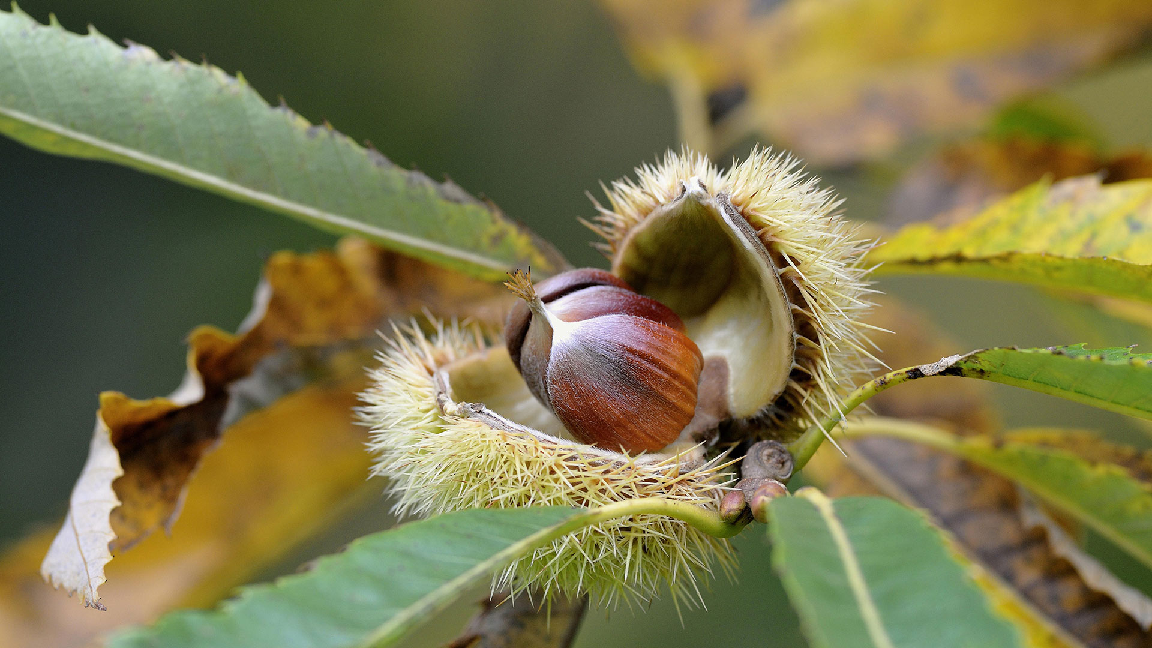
Would you say the brown chestnut nut @ (604, 359) lies more than 6.2 inches from where the camera is?
Answer: No
Say whether the spot at pixel (198, 126) sits closer to the lens than the spot at pixel (562, 369) does.
Answer: No
Do you think the spot at pixel (915, 252) or the spot at pixel (702, 203) is closer to the camera?
Answer: The spot at pixel (702, 203)
Find the real distance, not the image one, between the spot at pixel (562, 369) and the brown chestnut nut @ (604, 359). Answer in inches.
Answer: Approximately 0.2 inches
